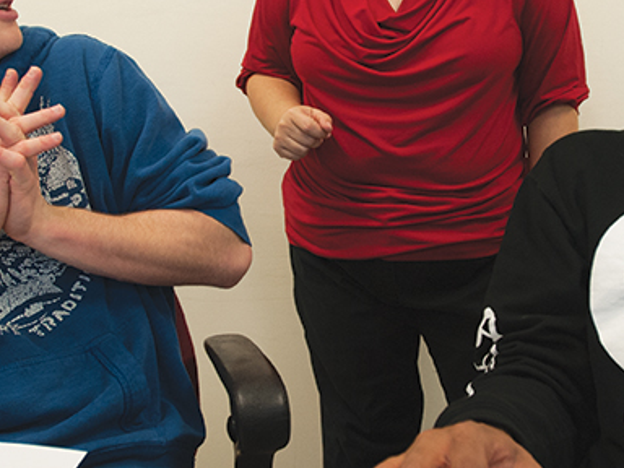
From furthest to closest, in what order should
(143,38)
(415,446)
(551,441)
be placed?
1. (143,38)
2. (551,441)
3. (415,446)

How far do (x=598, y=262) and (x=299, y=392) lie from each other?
125 centimetres

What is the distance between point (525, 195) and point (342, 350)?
58cm

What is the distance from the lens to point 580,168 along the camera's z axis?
1007 mm

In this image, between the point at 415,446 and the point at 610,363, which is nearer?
the point at 415,446

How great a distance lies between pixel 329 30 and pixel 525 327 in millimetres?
674

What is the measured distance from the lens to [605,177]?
0.98 meters

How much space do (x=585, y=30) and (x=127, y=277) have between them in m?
1.23

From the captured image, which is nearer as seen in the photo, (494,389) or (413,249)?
(494,389)

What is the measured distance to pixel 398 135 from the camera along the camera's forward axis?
1.35 m

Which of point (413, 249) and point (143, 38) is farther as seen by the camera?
point (143, 38)

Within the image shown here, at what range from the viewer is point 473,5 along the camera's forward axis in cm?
131

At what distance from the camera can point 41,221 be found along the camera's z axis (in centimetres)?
103

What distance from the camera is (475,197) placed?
1.36m

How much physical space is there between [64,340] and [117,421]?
124 mm

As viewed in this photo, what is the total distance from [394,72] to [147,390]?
0.63 metres

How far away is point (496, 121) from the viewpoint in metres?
1.36

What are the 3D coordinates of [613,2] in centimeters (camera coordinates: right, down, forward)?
(68, -52, 177)

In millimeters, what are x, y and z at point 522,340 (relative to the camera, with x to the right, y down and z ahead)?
(237, 118, 917)

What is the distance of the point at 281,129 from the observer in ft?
4.18

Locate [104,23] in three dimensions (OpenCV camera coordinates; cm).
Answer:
(-48, -49, 192)

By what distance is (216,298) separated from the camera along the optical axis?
2043mm

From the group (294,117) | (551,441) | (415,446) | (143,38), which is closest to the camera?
(415,446)
